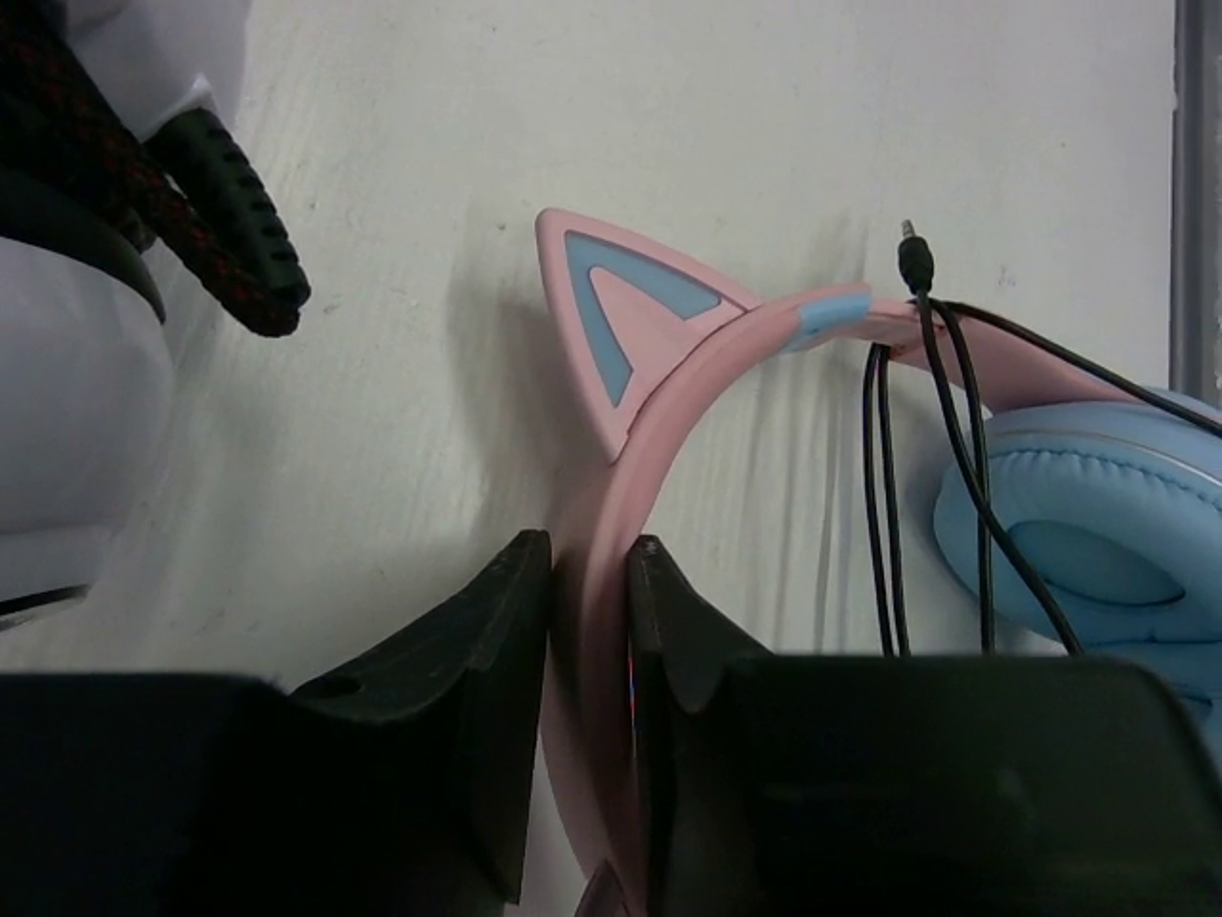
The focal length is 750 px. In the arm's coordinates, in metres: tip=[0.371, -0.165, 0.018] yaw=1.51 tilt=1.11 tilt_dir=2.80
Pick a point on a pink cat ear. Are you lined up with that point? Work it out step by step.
Pink cat ear: pixel (634, 304)
Going straight down, the gripper lands at: (586, 550)
Gap right in the picture: about 0.008 m
Gap up in the picture: about 0.051 m
Picture right, in the arm's axes = (cos(yaw), sin(yaw)) = (cos(1.51), sin(1.51)) = (0.061, 0.998)
Picture up, in the arm's axes = (-sin(yaw), cos(yaw)) = (-0.998, 0.061)
Move = gap right * picture right + gap up * picture up = 0.008 * (0.061, 0.998) + 0.051 * (-0.998, 0.061) = (-0.050, 0.011) m
Target = tip + move = (0.371, -0.165) + (-0.050, 0.011) = (0.321, -0.154) m
Length of the move = sqrt((-0.050)^2 + 0.011^2) = 0.051 m
Lined up (within 0.02 m)? 0.051 >= 0.02, so no
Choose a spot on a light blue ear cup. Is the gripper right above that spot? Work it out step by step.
Light blue ear cup: pixel (1104, 488)
Going straight down, the gripper lands at: (586, 550)
Gap right in the picture: about 0.122 m
Gap up in the picture: about 0.015 m
Picture right, in the arm's axes = (cos(yaw), sin(yaw)) = (cos(1.51), sin(1.51)) = (0.061, 0.998)
Picture up, in the arm's axes = (-sin(yaw), cos(yaw)) = (-0.998, 0.061)
Move = gap right * picture right + gap up * picture up = 0.122 * (0.061, 0.998) + 0.015 * (-0.998, 0.061) = (-0.008, 0.123) m
Target = tip + move = (0.371, -0.165) + (-0.008, 0.123) = (0.363, -0.042) m
Length of the move = sqrt((-0.008)^2 + 0.123^2) = 0.123 m
Lined up (within 0.02 m)? 0.123 >= 0.02, so no
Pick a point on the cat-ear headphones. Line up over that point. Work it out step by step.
Cat-ear headphones: pixel (1083, 533)
Going straight down, the gripper lands at: (586, 550)
Gap right in the picture: about 0.133 m
Gap up in the picture: about 0.006 m
Picture right, in the arm's axes = (cos(yaw), sin(yaw)) = (cos(1.51), sin(1.51)) = (0.061, 0.998)
Picture up, in the arm's axes = (-sin(yaw), cos(yaw)) = (-0.998, 0.061)
Move = gap right * picture right + gap up * picture up = 0.133 * (0.061, 0.998) + 0.006 * (-0.998, 0.061) = (0.002, 0.133) m
Target = tip + move = (0.371, -0.165) + (0.002, 0.133) = (0.373, -0.032) m
Length of the move = sqrt(0.002^2 + 0.133^2) = 0.133 m
Lined up already (within 0.02 m)? 0.133 >= 0.02, so no
